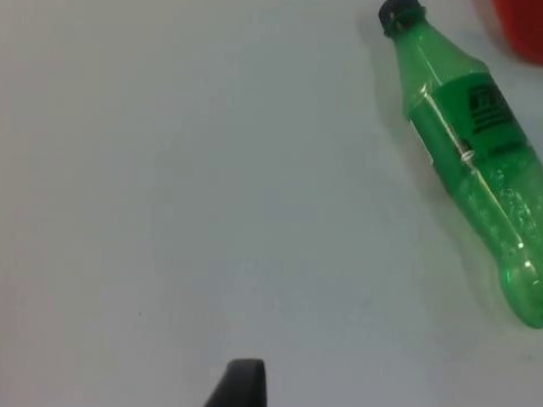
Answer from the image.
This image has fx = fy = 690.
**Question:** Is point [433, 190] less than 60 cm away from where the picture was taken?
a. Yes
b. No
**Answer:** a

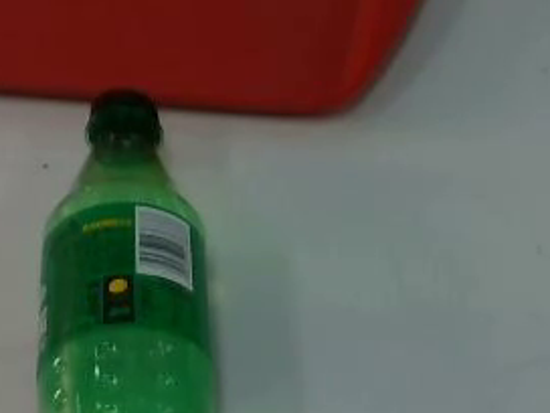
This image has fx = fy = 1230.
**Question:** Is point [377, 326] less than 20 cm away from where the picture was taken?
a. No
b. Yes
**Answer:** a

